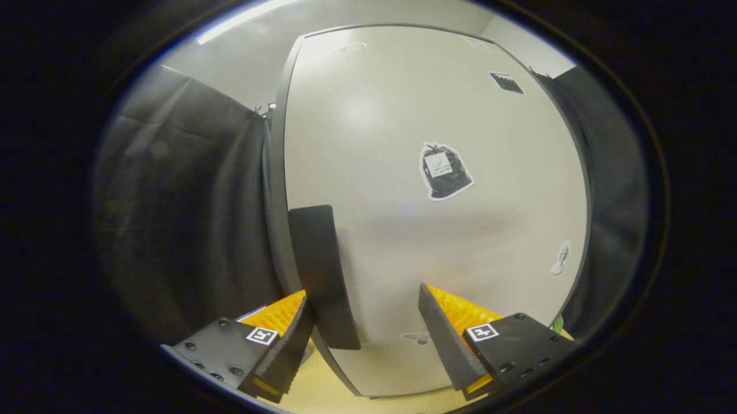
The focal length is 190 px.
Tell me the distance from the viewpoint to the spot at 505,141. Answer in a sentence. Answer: The z-distance from the camera to the spot at 505,141 is 14.2 centimetres.
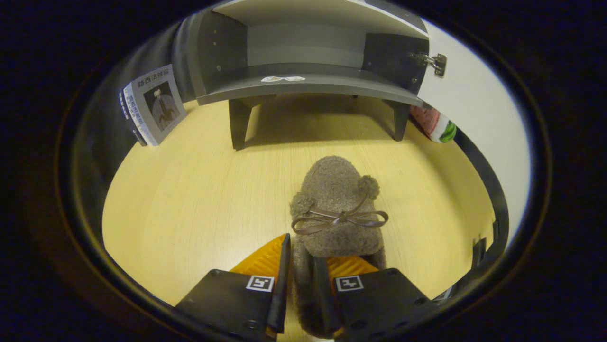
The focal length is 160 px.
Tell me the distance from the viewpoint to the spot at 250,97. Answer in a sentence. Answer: The z-distance from the camera to the spot at 250,97 is 17.6 centimetres.
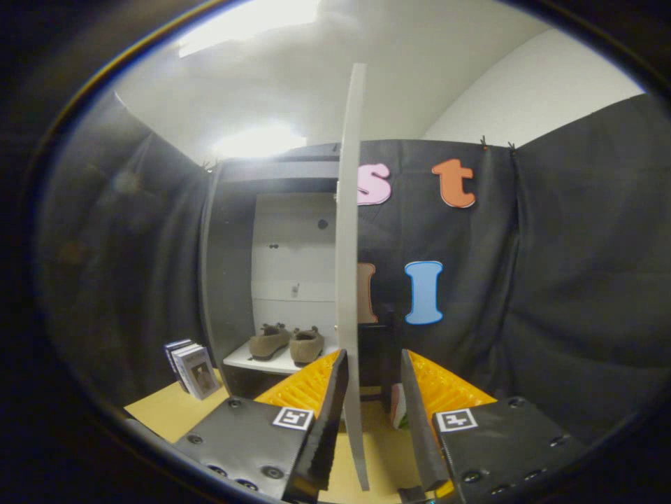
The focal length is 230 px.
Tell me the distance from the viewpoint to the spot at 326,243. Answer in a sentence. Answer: The z-distance from the camera to the spot at 326,243 is 82.0 centimetres.
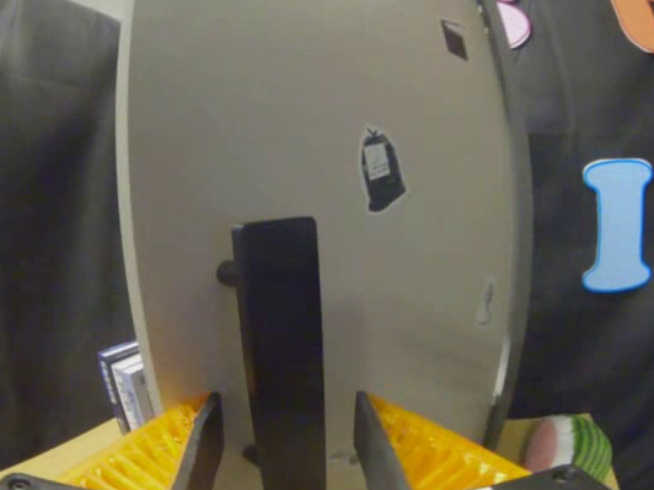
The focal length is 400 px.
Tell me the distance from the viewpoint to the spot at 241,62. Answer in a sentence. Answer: The z-distance from the camera to the spot at 241,62 is 14.7 centimetres.
